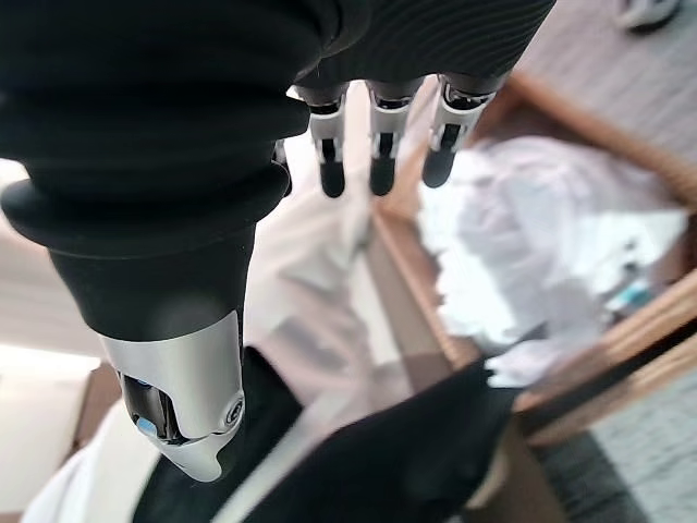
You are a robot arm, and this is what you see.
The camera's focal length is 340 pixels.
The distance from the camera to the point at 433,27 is 8.4 centimetres.
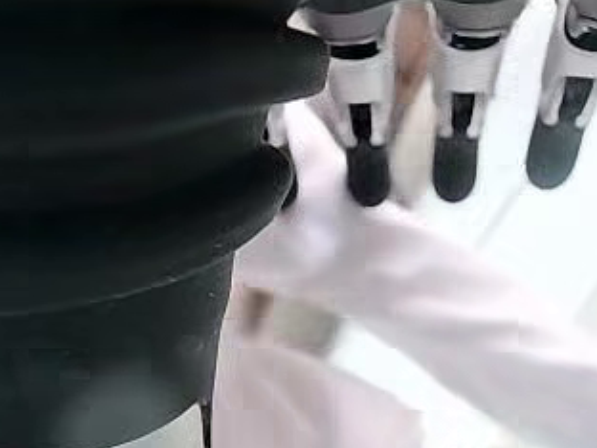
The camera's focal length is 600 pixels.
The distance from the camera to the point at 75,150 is 5.6 centimetres.
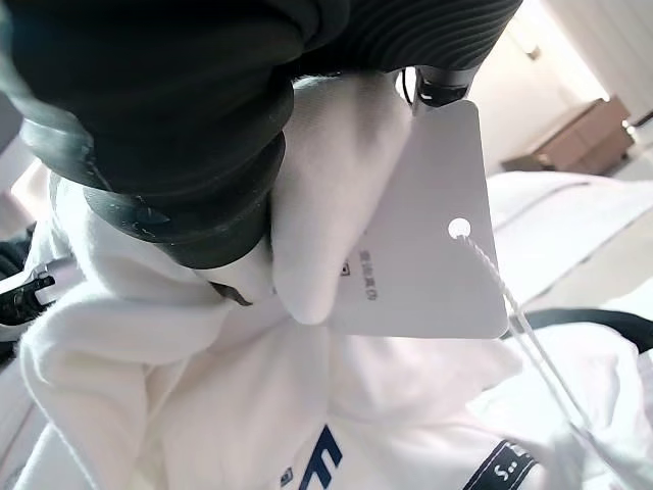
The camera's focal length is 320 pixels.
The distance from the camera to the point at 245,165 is 6.4 centimetres.
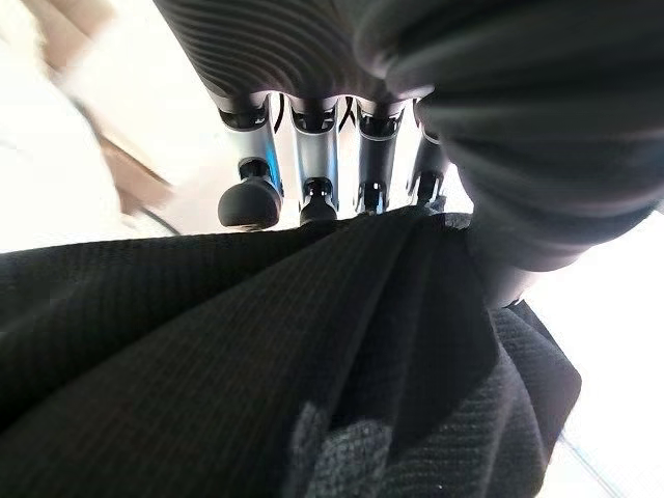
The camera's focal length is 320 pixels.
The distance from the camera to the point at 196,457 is 4.5 centimetres.
